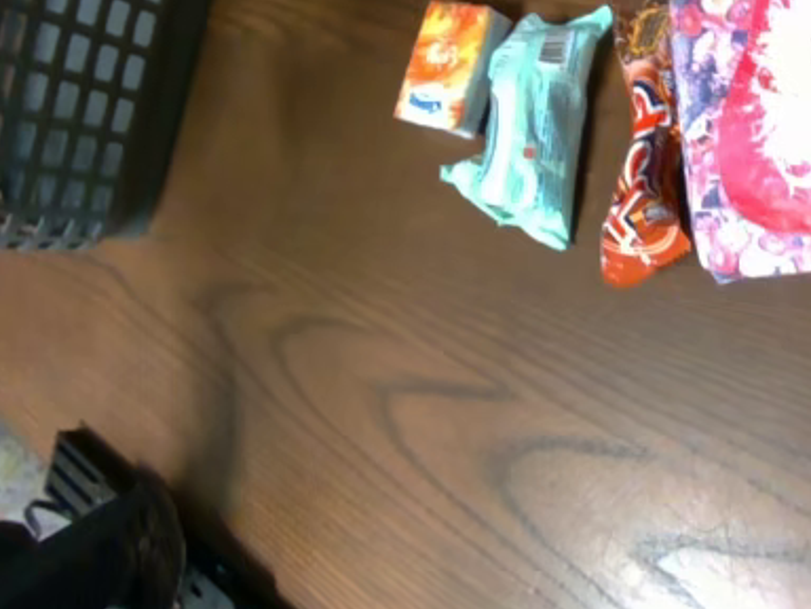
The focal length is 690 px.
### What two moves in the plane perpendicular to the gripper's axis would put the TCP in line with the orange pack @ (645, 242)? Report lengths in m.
The gripper should go 0.060 m to the right and 0.042 m down.

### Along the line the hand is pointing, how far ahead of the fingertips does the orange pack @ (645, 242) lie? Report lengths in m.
0.209 m in the pointing direction.

